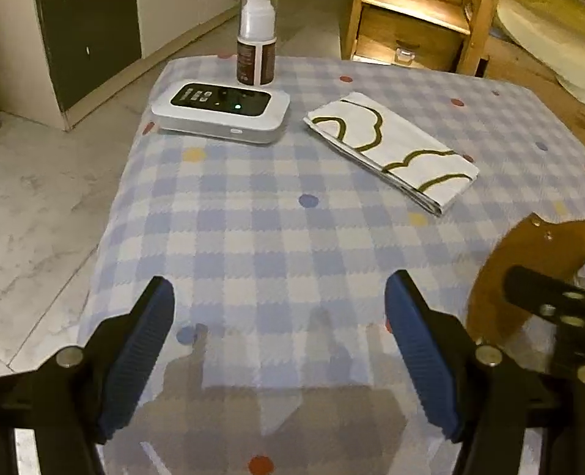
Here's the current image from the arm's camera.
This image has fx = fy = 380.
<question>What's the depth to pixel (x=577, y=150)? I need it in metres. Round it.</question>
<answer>0.31</answer>
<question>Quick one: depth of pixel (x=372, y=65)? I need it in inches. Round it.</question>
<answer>14</answer>
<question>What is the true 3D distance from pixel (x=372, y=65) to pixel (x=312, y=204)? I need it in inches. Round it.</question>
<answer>9</answer>
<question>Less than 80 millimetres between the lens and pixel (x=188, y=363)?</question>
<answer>Nope.</answer>
